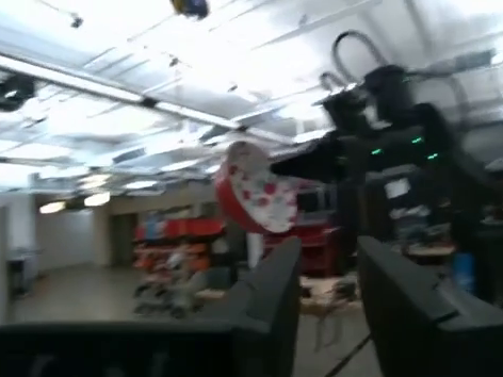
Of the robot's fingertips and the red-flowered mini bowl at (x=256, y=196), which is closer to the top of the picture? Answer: the red-flowered mini bowl at (x=256, y=196)
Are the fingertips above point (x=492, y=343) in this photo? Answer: yes
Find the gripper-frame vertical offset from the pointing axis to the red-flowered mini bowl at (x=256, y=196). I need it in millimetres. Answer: down: 97 mm
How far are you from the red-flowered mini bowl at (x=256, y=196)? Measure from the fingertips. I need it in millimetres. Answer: approx. 340 mm
